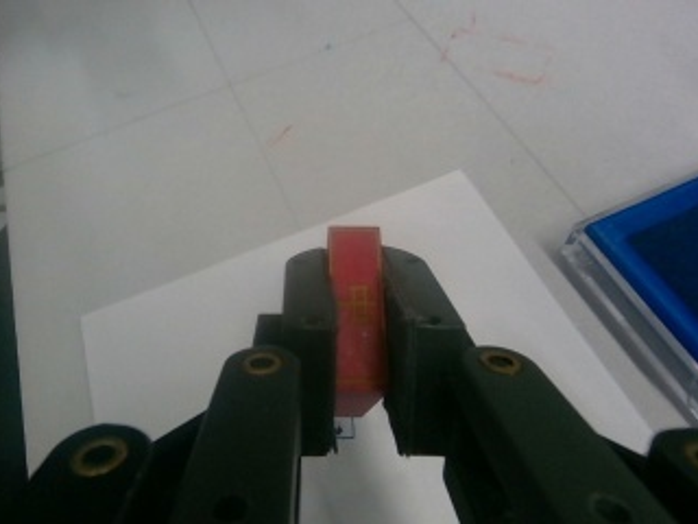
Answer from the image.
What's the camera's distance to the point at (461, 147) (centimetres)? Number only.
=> 18.7
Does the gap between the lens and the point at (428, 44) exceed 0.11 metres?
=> yes
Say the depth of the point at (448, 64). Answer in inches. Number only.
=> 8.3
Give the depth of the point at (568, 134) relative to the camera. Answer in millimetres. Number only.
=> 188
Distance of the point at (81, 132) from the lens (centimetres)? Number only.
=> 20.1
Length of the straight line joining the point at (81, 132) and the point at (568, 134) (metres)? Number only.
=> 0.203
